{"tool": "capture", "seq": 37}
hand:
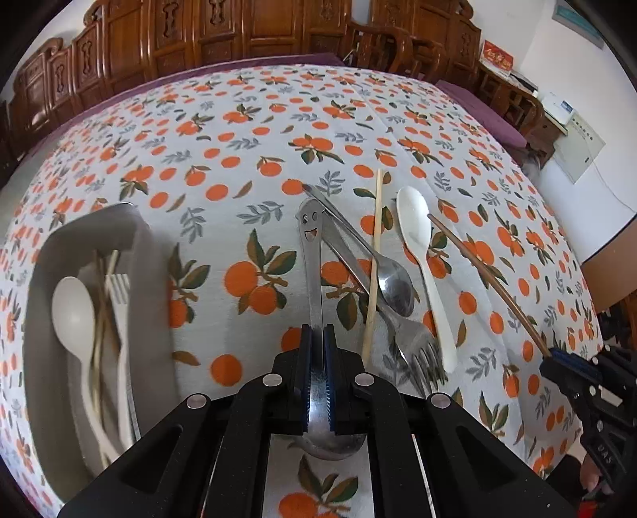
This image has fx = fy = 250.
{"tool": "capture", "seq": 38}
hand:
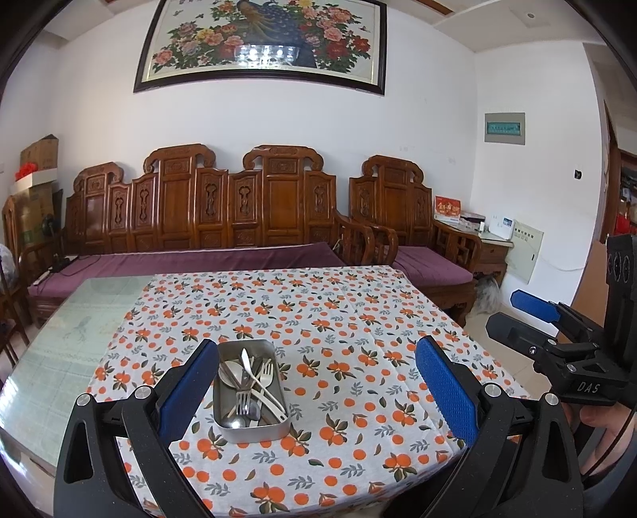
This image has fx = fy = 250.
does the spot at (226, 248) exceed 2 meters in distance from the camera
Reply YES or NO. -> NO
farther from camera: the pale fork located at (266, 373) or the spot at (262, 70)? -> The spot at (262, 70)
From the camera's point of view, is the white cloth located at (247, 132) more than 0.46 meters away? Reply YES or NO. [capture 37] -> NO
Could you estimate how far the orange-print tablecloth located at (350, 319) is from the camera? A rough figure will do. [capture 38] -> About 0.68 meters
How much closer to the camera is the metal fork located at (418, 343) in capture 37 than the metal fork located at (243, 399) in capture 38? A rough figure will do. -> 0.23 meters
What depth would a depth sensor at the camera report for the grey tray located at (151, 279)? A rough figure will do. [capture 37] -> About 0.13 meters
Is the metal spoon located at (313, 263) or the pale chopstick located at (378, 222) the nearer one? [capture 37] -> The metal spoon
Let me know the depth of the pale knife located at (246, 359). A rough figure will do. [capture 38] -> About 0.44 meters
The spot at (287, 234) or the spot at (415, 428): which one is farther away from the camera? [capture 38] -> The spot at (287, 234)
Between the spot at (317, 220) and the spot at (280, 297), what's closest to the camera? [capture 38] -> The spot at (280, 297)
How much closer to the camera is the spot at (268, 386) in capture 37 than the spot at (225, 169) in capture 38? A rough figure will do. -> 1.32 meters
